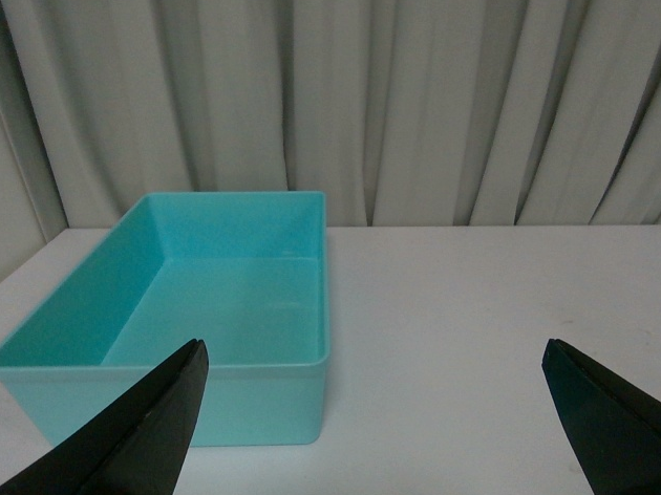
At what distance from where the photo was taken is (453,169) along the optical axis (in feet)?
2.034

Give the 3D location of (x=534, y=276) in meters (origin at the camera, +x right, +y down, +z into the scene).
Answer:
(0.296, 0.042, 0.603)

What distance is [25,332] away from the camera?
32.7 cm

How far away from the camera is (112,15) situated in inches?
19.76

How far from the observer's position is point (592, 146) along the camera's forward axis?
1.979ft

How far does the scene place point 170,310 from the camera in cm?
50.3

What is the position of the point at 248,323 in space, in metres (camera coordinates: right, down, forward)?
(-0.095, 0.088, 0.483)

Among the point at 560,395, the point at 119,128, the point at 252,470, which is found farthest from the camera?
the point at 119,128

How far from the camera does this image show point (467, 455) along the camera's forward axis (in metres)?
0.348

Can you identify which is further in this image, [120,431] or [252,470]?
[252,470]

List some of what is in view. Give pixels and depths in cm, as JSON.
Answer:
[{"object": "teal bin", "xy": [257, 401], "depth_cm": 30.2}]

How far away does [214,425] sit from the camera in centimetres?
32.5

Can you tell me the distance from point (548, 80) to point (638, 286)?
311 millimetres

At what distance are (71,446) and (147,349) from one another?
0.422m

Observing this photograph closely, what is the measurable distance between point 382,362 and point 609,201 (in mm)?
480

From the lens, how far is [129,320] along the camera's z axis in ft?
1.584

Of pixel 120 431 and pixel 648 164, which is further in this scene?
pixel 648 164

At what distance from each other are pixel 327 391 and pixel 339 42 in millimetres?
413
